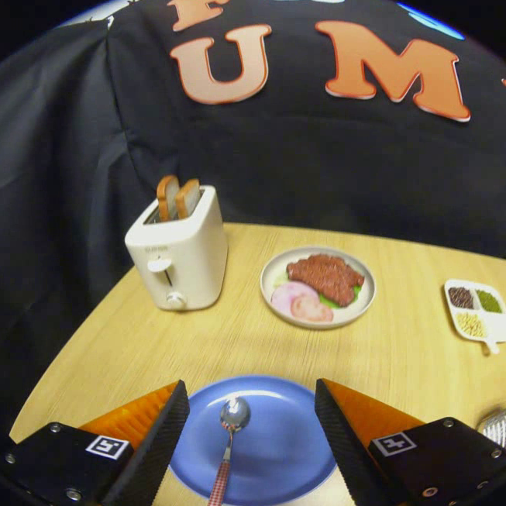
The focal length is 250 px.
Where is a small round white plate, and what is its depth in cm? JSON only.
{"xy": [347, 313], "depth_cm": 39.1}
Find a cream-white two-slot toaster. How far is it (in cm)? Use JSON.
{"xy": [178, 247], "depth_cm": 33.1}
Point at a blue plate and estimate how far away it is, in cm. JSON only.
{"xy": [281, 452], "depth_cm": 22.6}
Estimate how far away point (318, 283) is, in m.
0.43
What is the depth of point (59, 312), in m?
0.66
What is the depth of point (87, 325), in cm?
43.0
